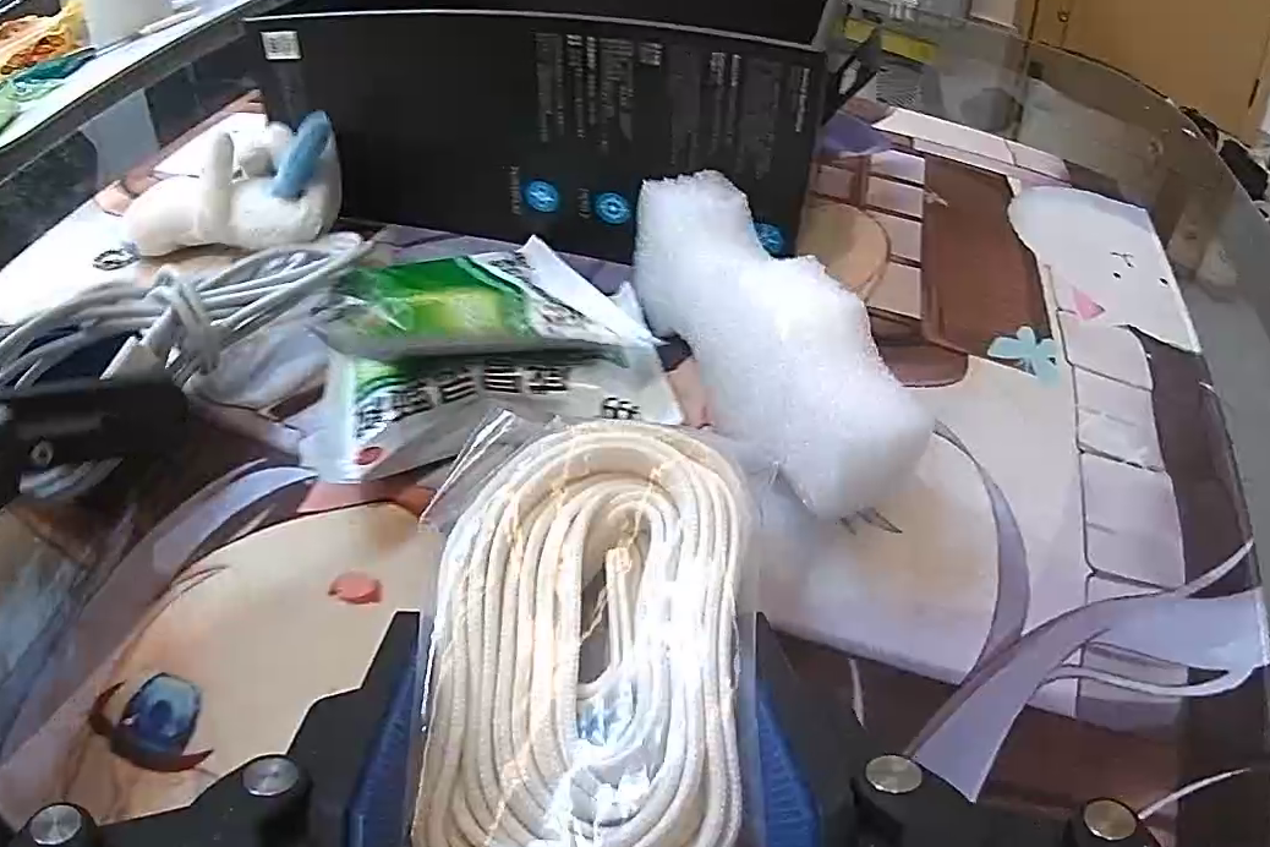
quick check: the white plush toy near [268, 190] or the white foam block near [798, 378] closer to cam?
the white foam block
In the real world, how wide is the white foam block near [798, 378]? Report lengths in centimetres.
roughly 3.8 centimetres
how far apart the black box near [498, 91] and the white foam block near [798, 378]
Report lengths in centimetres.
roughly 11.8 centimetres
